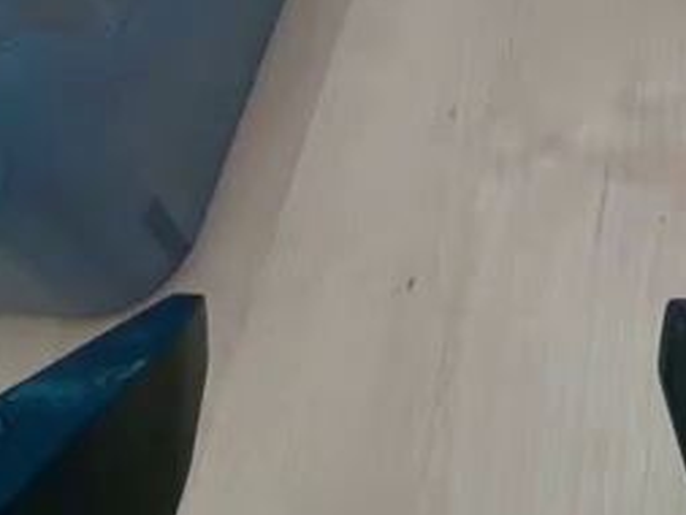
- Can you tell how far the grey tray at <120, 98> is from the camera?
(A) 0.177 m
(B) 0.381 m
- (A) 0.177 m
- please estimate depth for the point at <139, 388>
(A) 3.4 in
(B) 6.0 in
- (A) 3.4 in
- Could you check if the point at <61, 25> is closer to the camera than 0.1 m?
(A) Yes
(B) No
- (B) No
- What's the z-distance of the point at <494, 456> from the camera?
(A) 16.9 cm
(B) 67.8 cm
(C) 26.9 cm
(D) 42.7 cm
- (A) 16.9 cm
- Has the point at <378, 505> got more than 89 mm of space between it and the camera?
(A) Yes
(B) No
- (A) Yes
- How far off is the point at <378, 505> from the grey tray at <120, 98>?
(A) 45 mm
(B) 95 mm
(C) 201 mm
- (B) 95 mm
